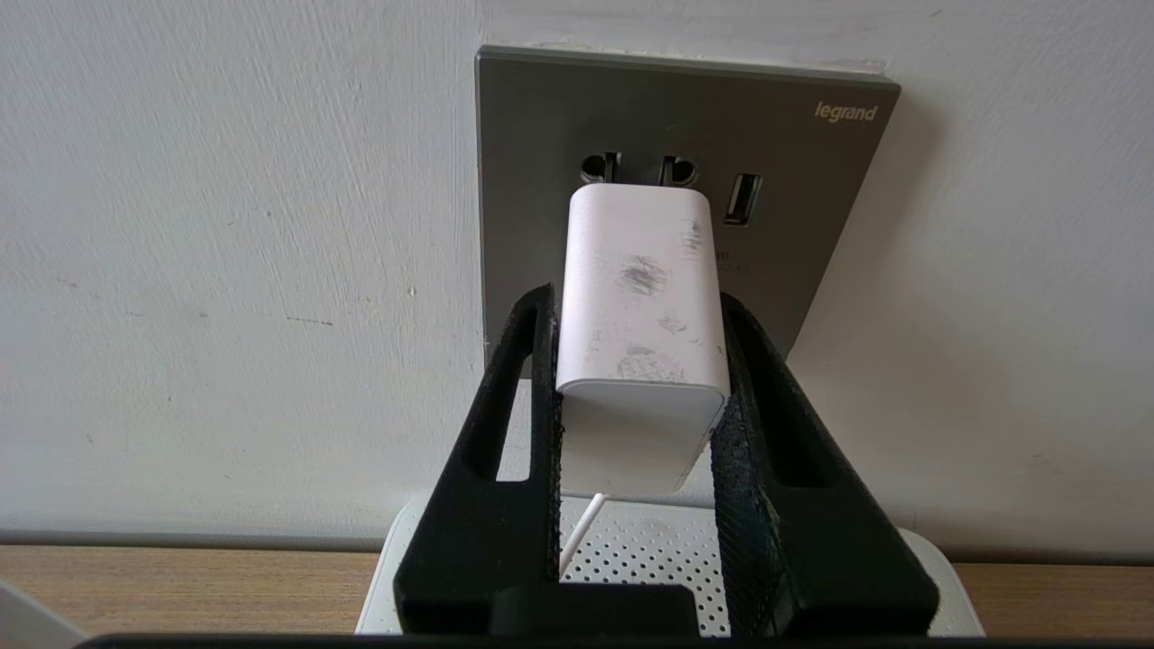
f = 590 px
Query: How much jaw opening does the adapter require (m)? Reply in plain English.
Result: roughly 0.029 metres
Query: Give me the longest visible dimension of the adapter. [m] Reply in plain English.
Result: Around 0.067 metres long.
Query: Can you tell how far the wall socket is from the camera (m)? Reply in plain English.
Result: The camera is 0.126 metres from the wall socket.
